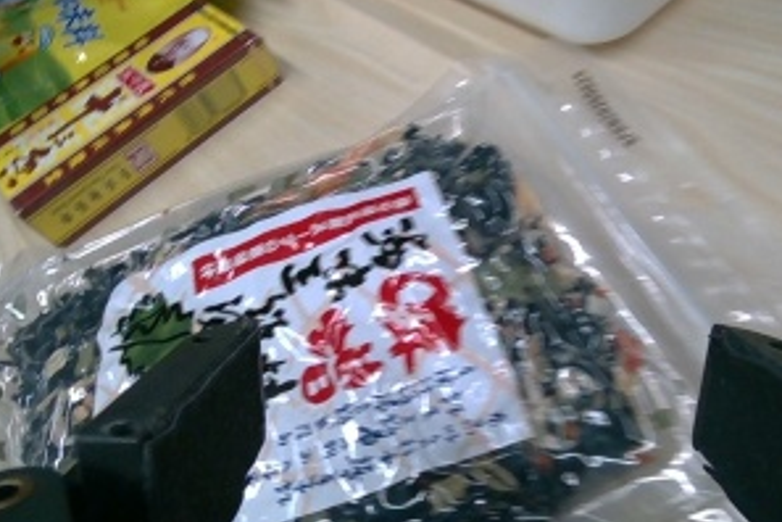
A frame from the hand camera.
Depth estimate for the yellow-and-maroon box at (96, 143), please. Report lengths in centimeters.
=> Looks like 22.6 cm.
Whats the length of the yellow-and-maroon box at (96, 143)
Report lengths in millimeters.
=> It measures roughly 116 mm.
